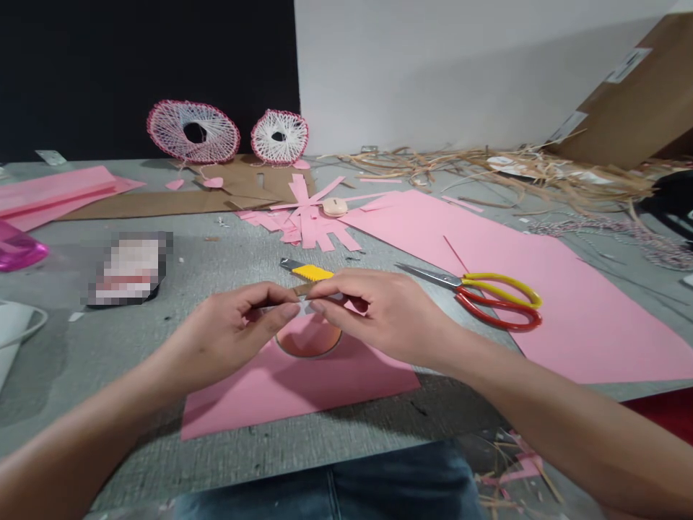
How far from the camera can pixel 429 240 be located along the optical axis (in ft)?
1.395

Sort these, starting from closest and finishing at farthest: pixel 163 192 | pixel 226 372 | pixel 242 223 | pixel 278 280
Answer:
pixel 226 372
pixel 278 280
pixel 242 223
pixel 163 192

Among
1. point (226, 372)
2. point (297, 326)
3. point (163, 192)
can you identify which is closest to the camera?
point (226, 372)

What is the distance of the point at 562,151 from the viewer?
813 mm

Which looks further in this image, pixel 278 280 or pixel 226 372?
pixel 278 280

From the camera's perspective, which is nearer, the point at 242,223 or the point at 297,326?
the point at 297,326

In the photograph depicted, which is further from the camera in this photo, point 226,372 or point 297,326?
point 297,326

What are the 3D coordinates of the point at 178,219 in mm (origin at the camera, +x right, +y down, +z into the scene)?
(-323, -103, 414)

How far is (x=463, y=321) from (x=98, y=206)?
2.303 ft

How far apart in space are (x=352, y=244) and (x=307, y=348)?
0.228 metres

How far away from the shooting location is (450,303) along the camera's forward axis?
1.076 ft

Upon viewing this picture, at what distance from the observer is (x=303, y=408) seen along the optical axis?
21.8cm

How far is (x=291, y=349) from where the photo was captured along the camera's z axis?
10.07 inches

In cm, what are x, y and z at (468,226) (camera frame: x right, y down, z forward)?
(23.9, -8.9, 47.1)

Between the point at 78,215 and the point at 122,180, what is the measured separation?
0.598ft

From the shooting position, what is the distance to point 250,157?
2.106 ft

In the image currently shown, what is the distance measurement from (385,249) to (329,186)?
28.5cm

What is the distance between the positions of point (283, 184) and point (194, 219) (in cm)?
22.5

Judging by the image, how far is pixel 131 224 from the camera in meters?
0.388

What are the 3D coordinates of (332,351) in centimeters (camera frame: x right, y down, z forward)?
(-1.6, 13.6, 25.7)

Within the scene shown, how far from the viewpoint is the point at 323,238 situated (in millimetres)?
405

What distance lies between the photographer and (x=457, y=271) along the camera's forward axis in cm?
37.3

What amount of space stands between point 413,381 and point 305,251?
0.269 m
